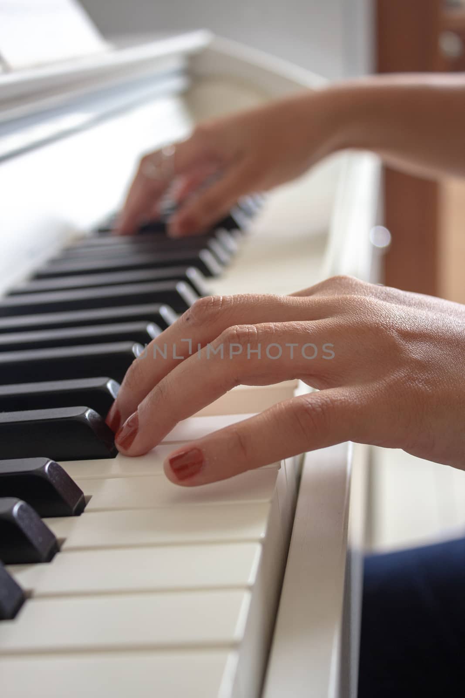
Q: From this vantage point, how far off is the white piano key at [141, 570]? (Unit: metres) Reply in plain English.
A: The depth is 0.238 meters.
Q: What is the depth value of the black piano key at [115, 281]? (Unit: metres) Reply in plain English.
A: Around 0.396 meters.
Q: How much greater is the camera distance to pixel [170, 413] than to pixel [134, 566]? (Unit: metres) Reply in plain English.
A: Pixel [170, 413] is farther by 0.036 meters.
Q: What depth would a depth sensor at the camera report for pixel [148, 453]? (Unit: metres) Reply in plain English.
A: About 0.284 meters.
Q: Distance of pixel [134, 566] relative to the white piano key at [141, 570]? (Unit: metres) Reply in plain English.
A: roughly 0.002 meters
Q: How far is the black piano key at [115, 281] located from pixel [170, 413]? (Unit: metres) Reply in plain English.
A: The distance is about 0.131 meters.
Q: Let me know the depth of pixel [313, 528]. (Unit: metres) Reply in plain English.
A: The depth is 0.262 meters.
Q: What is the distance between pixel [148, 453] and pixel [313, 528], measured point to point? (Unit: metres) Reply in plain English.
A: 0.050 meters or so.
